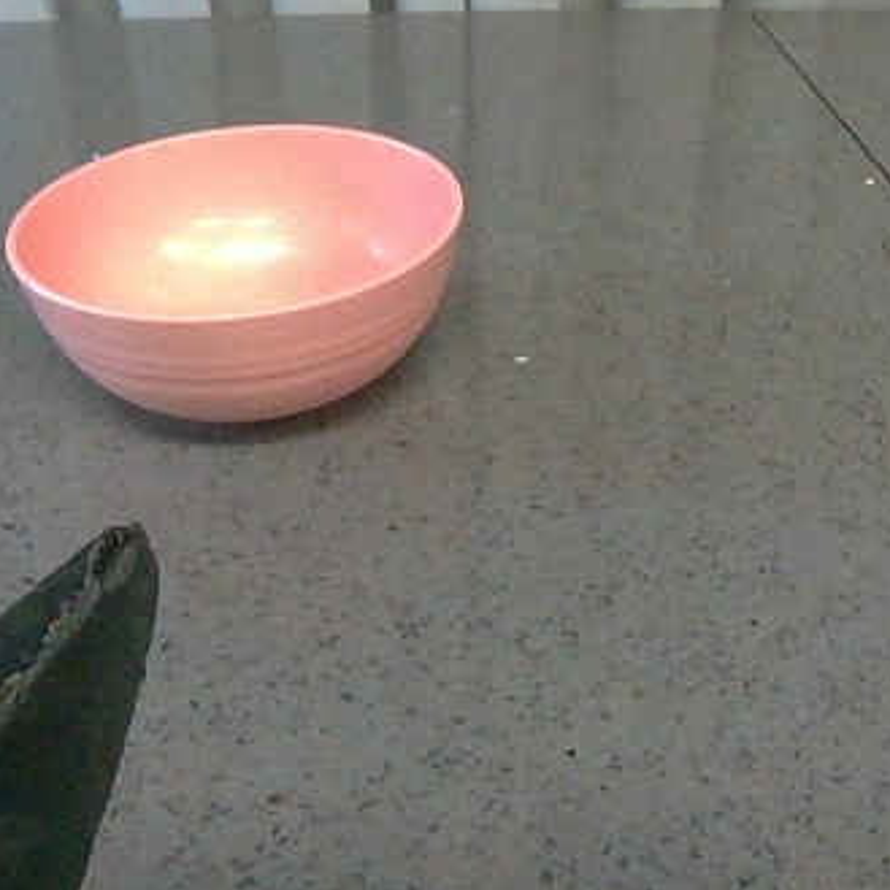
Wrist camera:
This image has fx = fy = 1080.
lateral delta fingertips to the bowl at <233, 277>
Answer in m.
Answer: 0.093 m to the left
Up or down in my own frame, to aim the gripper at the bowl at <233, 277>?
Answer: down
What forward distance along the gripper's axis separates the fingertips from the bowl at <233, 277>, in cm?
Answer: 25.7 cm
